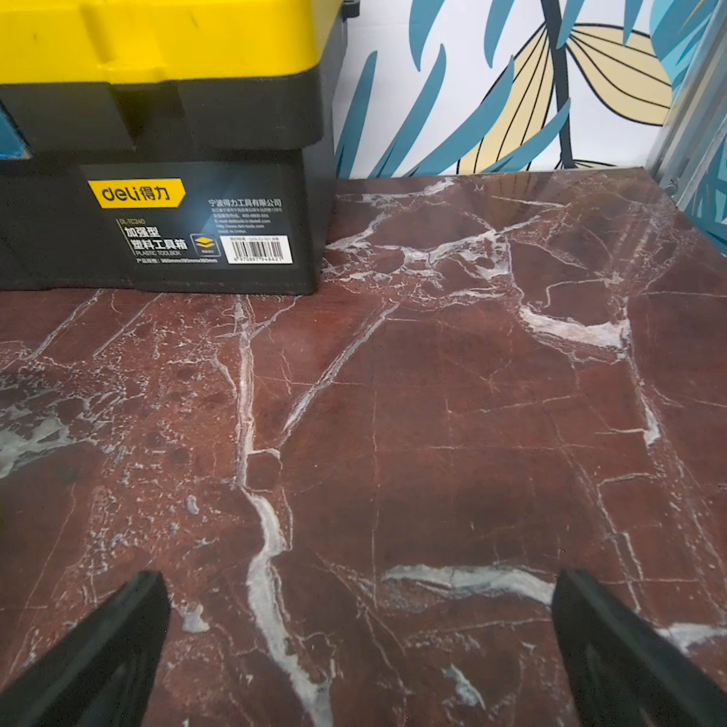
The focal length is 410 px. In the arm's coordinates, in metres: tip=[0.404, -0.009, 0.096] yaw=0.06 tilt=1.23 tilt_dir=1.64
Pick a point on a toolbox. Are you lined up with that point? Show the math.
Toolbox: pixel (50, 142)
Spot straight below the gripper: (366, 664)
Offset right in the picture ≈ -0.153 m
Offset up in the picture ≈ 0.179 m
Picture right, in the arm's axes = (cos(yaw), sin(yaw)) = (cos(0.06), sin(0.06)) = (0.998, 0.060)
Picture up, in the arm's axes = (-sin(yaw), cos(yaw)) = (-0.060, 0.998)
Move = offset right × picture right + offset up × picture up = -0.153 × (0.998, 0.060) + 0.179 × (-0.060, 0.998) = (-0.163, 0.169) m
Target = tip + move = (0.404, -0.009) + (-0.163, 0.169) = (0.241, 0.160) m
Distance to move = √((-0.163)² + 0.169²) = 0.235 m
Lined up (within 0.02 m)? 0.235 ≥ 0.02, so no
